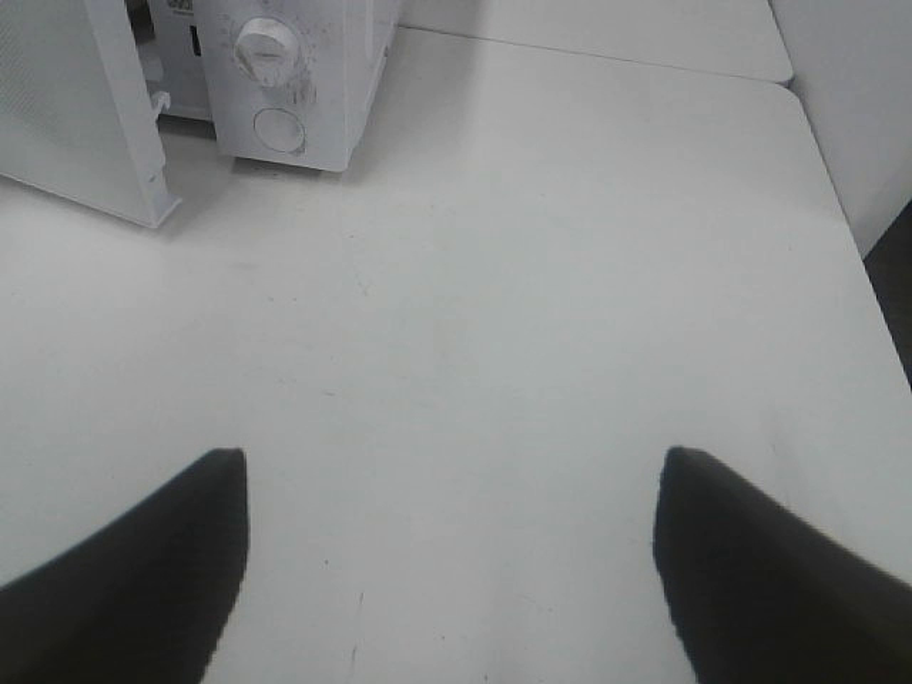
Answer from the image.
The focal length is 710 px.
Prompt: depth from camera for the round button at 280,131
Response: 495 mm.

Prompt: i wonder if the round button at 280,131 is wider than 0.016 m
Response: Yes.

